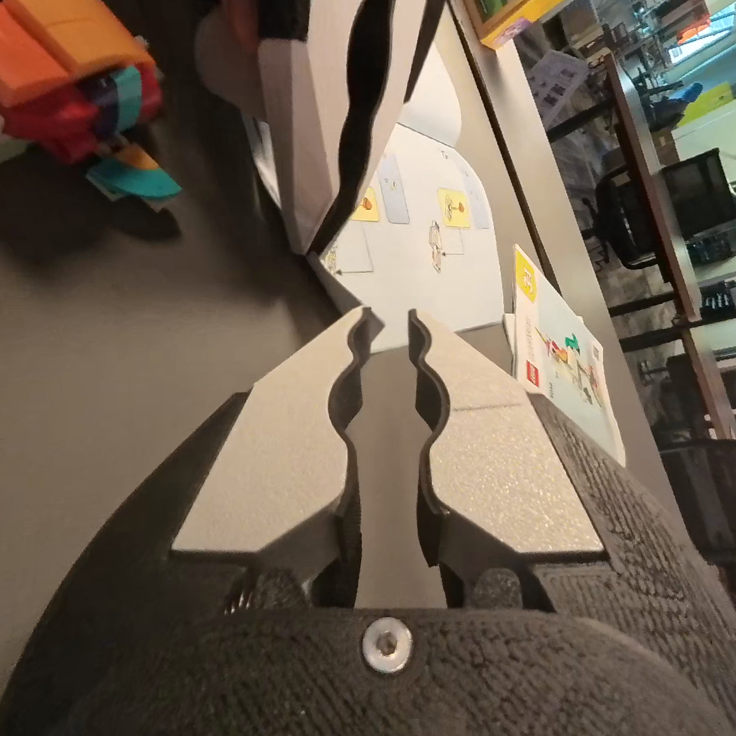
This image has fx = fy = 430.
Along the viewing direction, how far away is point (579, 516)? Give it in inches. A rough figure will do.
3 inches
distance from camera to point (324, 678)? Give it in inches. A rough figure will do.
2 inches
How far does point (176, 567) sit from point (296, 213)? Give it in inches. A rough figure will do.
4 inches
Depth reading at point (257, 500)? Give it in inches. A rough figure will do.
3 inches
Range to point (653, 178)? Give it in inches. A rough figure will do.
71 inches
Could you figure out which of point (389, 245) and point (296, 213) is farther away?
Point (389, 245)
